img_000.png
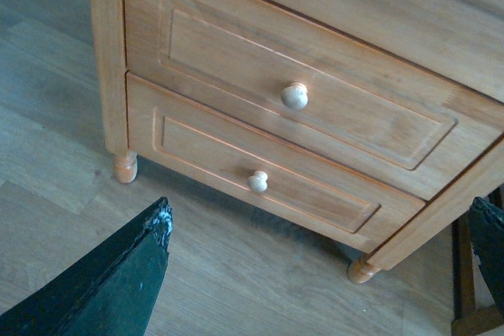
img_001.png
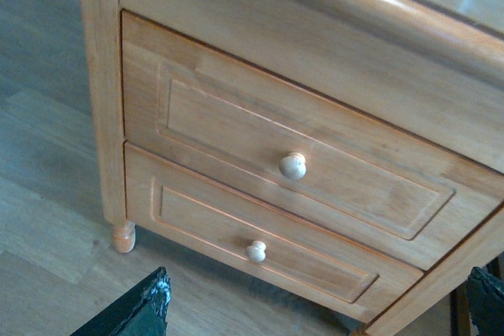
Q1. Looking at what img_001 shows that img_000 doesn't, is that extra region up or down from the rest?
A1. up

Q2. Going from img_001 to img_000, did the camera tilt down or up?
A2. down

